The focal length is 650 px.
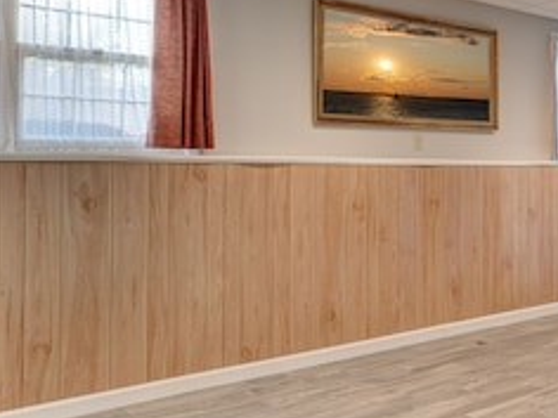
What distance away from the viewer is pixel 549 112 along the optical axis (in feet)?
19.1

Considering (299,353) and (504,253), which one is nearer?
(299,353)

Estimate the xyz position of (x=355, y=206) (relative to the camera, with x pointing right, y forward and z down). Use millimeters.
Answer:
(555, 4586, -29)

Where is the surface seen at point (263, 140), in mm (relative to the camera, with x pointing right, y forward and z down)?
(-86, 4249, -458)

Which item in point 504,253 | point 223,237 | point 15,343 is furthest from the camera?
point 504,253

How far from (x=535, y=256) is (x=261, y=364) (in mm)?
2844

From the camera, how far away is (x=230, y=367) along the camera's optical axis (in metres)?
4.11

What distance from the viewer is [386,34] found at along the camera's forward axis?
4745 mm

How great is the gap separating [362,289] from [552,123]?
2633 mm

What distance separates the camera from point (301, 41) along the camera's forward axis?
4373 millimetres

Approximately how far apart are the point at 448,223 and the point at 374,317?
3.27 feet

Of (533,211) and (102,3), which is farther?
(533,211)

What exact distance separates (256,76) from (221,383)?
192 centimetres

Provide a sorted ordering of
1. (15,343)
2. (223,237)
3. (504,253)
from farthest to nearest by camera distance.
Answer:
1. (504,253)
2. (223,237)
3. (15,343)

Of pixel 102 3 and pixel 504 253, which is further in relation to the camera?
pixel 504 253

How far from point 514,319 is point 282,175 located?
2569 millimetres

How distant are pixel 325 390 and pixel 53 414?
1.47 m

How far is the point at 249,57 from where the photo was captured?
4.17 m

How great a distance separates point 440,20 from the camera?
504 centimetres

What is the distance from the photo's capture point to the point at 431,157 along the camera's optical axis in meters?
5.03

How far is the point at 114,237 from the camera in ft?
12.1

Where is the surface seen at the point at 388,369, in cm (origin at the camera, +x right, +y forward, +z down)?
(72, 426, 102)

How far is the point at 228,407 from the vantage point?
12.1ft
